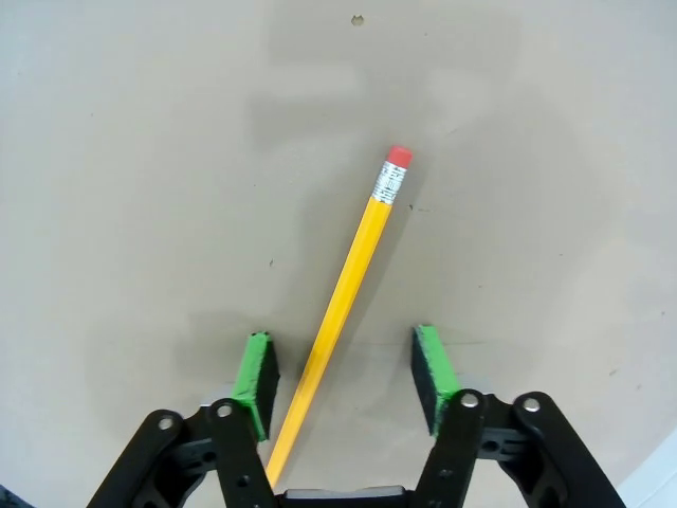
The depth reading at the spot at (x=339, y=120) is 112 mm.
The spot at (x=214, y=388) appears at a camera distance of 160 mm.
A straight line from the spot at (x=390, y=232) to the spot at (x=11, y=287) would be 184 mm long.
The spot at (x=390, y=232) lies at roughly 127 mm from the camera.
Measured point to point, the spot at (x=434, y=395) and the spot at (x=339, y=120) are 88 mm apart.
